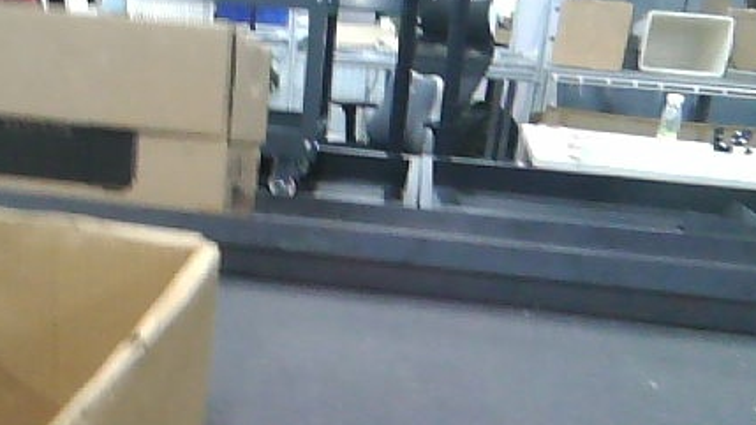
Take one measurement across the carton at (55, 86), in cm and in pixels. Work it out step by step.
Actual size ≈ 21.2 cm
Endpoints: (45, 188), (63, 15)
Size in the image = √((63 − 45)² + (188 − 15)²) = 174 px
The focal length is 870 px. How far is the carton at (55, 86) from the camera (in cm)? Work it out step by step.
Distance from the camera = focal length × actual size ÷ size in the image = 870 × 21.2 ÷ 174 = 106.0 cm
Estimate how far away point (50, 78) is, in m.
1.059
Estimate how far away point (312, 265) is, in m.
1.054
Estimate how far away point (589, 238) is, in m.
1.305
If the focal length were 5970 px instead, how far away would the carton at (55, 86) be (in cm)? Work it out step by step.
Distance from the camera = focal length × actual size ÷ size in the image = 5970 × 21.2 ÷ 174 = 727.4 cm
